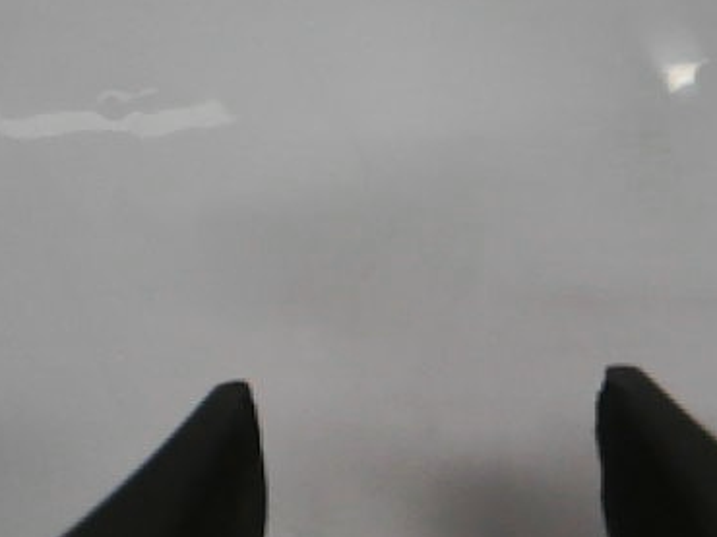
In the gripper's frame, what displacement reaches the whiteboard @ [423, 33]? 0.1 centimeters to the left, 3.5 centimeters up, 8.0 centimeters forward
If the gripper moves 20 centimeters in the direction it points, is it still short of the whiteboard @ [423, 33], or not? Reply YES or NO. NO
